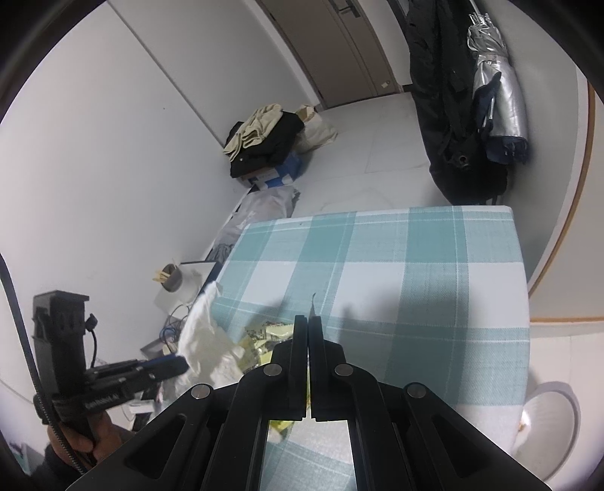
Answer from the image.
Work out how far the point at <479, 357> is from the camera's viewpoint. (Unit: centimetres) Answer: 14.6
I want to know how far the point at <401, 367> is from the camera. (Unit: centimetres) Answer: 18.0
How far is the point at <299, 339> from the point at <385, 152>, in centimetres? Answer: 129.2
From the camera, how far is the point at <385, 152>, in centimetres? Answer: 113.2
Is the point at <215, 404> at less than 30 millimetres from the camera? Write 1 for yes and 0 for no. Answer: 0
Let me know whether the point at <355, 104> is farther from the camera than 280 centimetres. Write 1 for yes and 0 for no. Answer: 0
